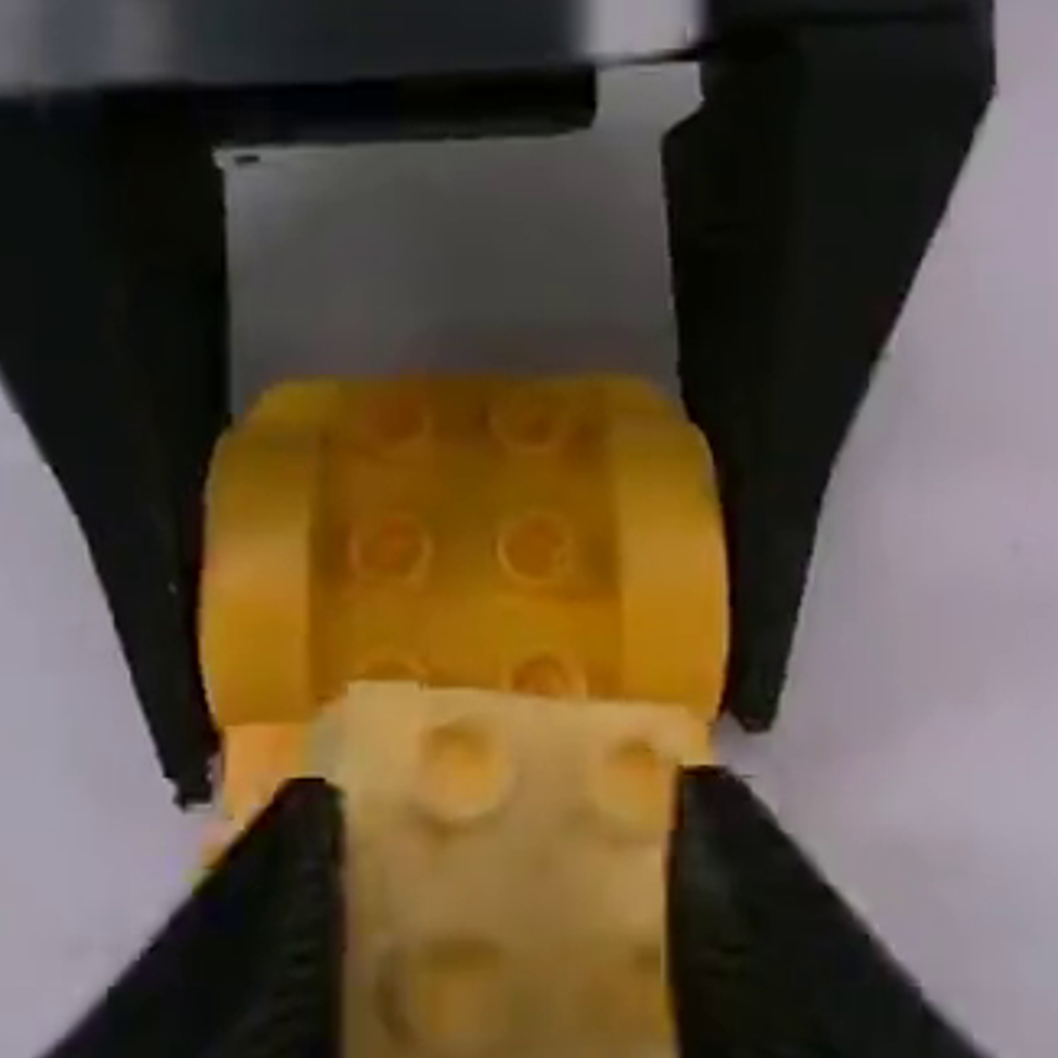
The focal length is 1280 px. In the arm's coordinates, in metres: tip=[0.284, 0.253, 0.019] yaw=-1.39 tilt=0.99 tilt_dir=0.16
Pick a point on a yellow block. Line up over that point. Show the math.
Yellow block: at (444, 532)
Going straight down, the gripper lands at: (517, 844)
Gap right in the image ~ -0.007 m
Gap up in the image ~ 0.039 m
Image right, in the arm's axes = (cos(yaw), sin(yaw)) = (cos(-1.39), sin(-1.39)) = (0.180, -0.984)
Image up, in the arm's axes = (-sin(yaw), cos(yaw)) = (0.984, 0.180)
Move = gap right * image right + gap up * image up = -0.007 * (0.180, -0.984) + 0.039 * (0.984, 0.180) = (0.037, 0.014) m
New position = tip + move = (0.284, 0.253) + (0.037, 0.014) = (0.321, 0.267) m
Distance to move = sqrt(0.037**2 + 0.014**2) = 0.040 m
Already lined up (within 0.02 m)? 0.040 >= 0.02, so no
